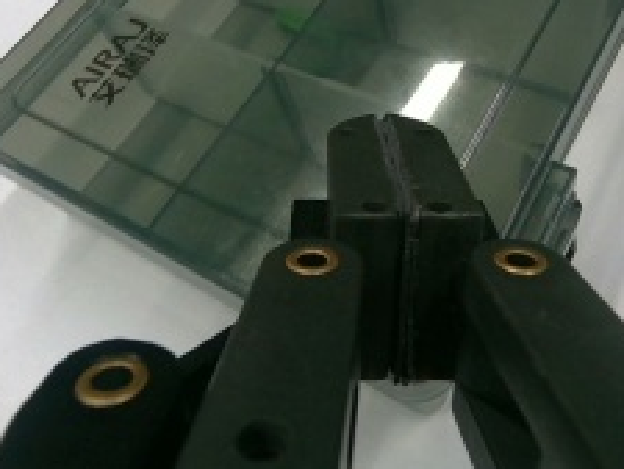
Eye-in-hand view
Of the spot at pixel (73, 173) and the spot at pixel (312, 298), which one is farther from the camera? the spot at pixel (73, 173)
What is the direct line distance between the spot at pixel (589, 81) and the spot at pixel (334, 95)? 0.053 m
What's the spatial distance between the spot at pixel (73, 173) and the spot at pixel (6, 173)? 0.028 m
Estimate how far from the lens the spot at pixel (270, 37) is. 0.202 m
